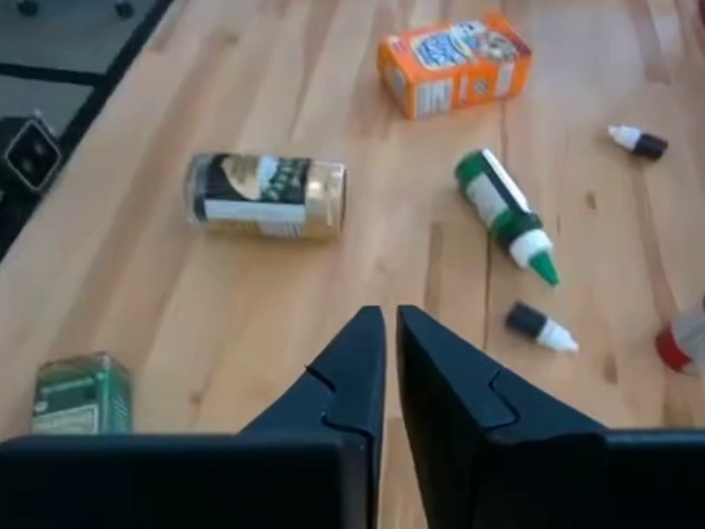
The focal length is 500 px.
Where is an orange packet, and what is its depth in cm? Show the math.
Pixel: (456, 64)
Edges: (384, 80), (527, 48)
Span in pixels = √((527 - 384)² + (80 - 48)²) = 147 px
Physical span ≈ 13.2 cm
Depth = focal length × physical span / span in pixels = 500 × 13.2 / 147 = 44.9 cm
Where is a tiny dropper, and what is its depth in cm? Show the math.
Pixel: (541, 328)
Edges: (509, 312), (577, 348)
Span in pixels = √((577 - 509)² + (348 - 312)²) = 77 px
Physical span ≈ 4.9 cm
Depth = focal length × physical span / span in pixels = 500 × 4.9 / 77 = 31.8 cm
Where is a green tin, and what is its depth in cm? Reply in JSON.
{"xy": [81, 393], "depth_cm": 27.9}
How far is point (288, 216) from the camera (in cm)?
35.0
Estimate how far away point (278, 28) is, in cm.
54.5
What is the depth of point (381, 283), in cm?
36.6
